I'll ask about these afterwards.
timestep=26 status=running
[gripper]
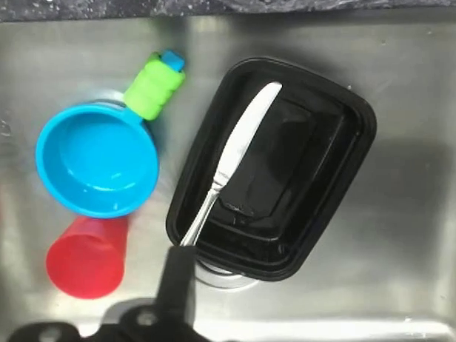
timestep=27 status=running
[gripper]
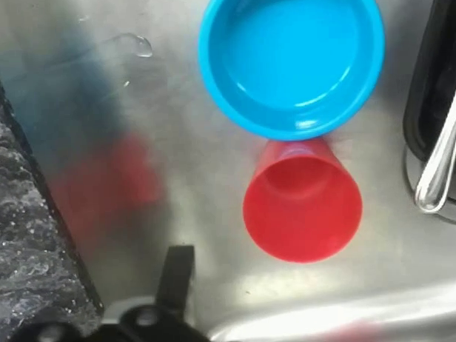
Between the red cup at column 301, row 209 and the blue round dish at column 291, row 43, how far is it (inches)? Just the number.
4.7
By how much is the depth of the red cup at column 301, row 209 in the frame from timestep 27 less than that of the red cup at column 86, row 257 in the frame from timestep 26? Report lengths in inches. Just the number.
6.0
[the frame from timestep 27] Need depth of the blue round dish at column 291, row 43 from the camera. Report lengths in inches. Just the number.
14.7
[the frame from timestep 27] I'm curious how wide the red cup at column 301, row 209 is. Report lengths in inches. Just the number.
3.1
